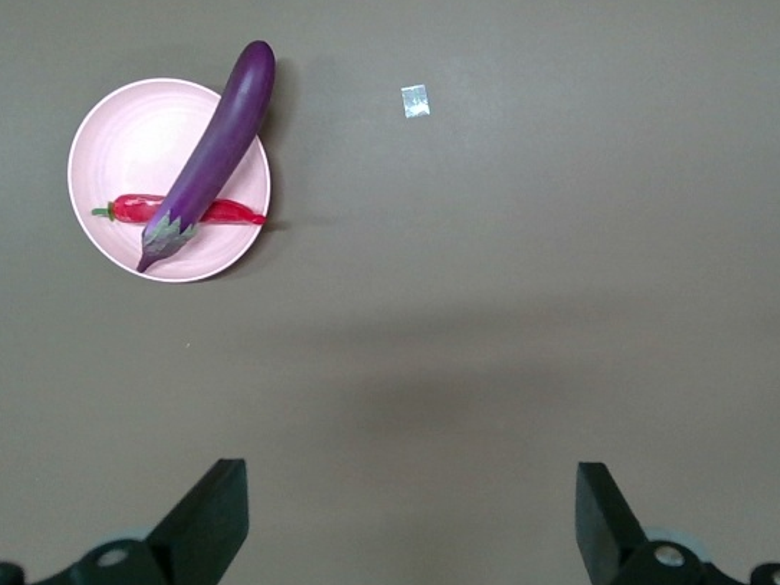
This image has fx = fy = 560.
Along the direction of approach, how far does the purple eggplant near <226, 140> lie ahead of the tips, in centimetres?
Approx. 35 centimetres
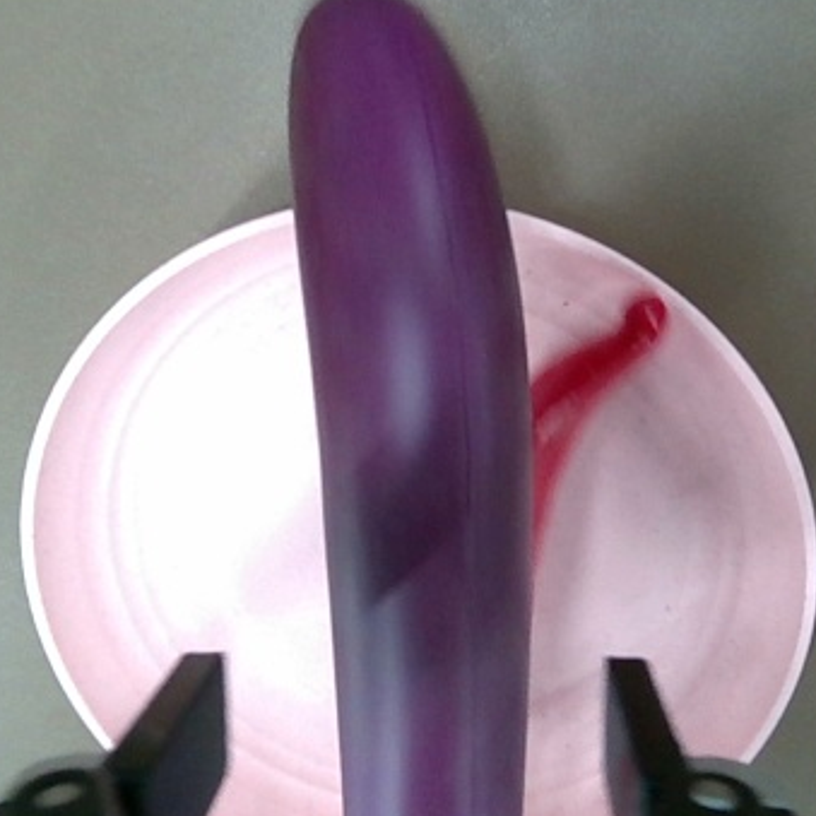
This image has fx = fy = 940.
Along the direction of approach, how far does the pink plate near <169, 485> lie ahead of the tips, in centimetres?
Approx. 8 centimetres
